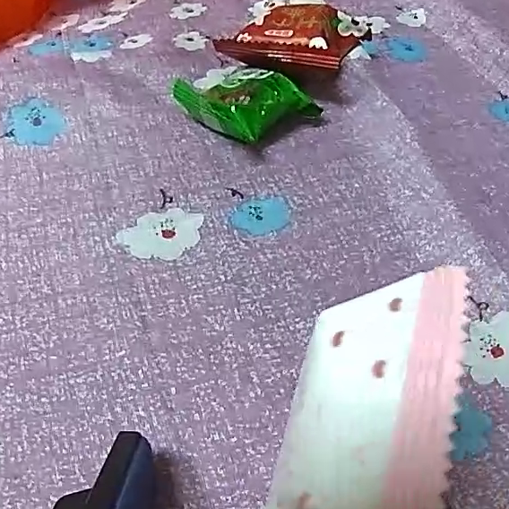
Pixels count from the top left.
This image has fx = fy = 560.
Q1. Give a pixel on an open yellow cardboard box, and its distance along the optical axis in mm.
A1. I can't tell, because I don't see any open yellow cardboard box.

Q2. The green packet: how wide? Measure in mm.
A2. Around 48 mm across.

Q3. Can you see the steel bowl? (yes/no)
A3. No

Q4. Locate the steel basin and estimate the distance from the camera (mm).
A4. I'd need a view that shows the steel basin, and this one doesn't.

